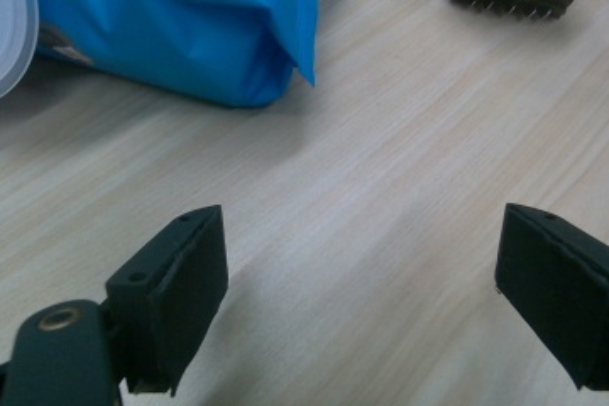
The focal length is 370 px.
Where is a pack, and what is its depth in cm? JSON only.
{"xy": [178, 43], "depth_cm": 11.3}
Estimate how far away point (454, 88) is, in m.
0.167
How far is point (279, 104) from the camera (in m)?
0.154
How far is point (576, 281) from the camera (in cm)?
6.9
